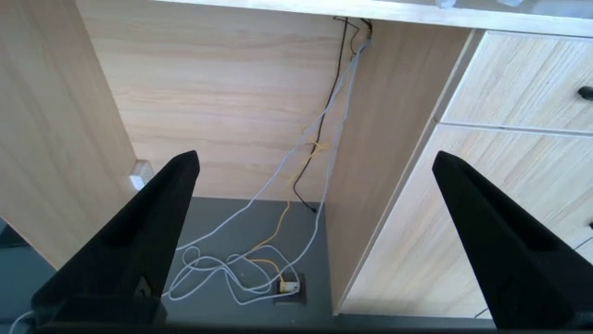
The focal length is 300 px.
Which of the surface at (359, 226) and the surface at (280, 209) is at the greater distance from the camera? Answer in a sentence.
In terms of distance to the camera, between the surface at (359, 226) and the surface at (280, 209) the larger belongs to the surface at (280, 209).
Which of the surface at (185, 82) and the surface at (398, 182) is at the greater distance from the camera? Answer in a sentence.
In terms of distance to the camera, between the surface at (185, 82) and the surface at (398, 182) the larger belongs to the surface at (185, 82).
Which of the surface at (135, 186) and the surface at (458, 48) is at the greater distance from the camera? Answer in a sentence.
In terms of distance to the camera, between the surface at (135, 186) and the surface at (458, 48) the larger belongs to the surface at (135, 186).
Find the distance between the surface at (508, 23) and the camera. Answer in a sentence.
From the lens, the surface at (508, 23) is about 0.325 m away.
